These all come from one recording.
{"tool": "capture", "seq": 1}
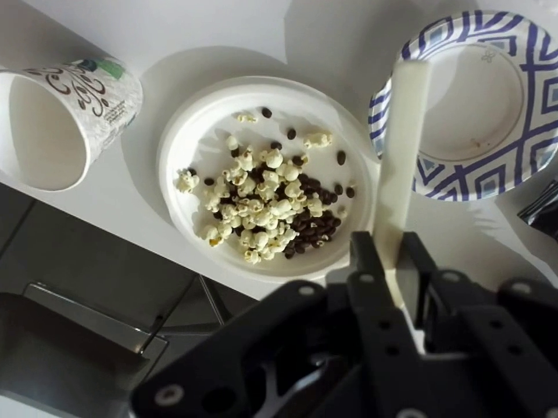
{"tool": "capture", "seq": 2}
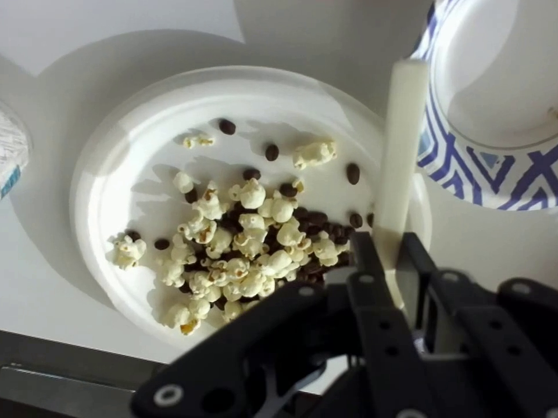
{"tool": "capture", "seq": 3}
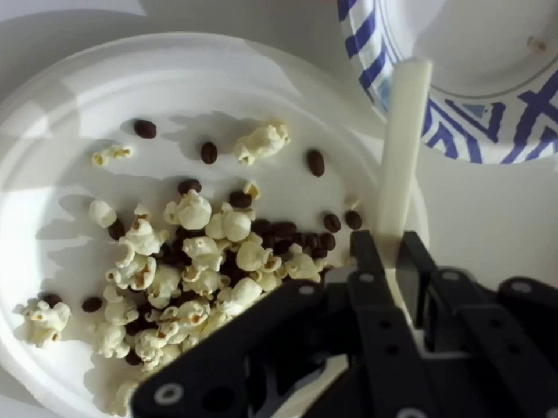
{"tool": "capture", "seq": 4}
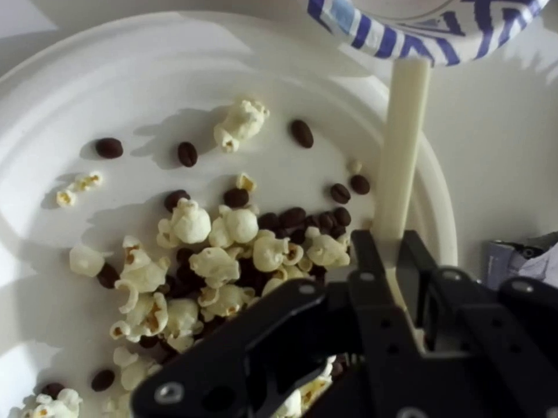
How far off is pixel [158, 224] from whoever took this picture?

Its depth is about 6.8 in.

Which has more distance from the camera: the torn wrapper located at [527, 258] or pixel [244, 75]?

The torn wrapper located at [527, 258] is the farther one.

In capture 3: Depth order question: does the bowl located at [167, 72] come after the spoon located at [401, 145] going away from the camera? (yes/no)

yes

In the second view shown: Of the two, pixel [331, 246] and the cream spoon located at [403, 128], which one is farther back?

Pixel [331, 246] is the more distant one.

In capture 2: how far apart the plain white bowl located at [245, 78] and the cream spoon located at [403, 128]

Best guess: 4.0 in.

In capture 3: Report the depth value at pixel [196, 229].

Roughly 7.8 in.

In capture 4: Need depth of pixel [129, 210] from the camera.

Estimated at 7.1 in.

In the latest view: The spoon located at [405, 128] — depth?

5.3 in from the camera.

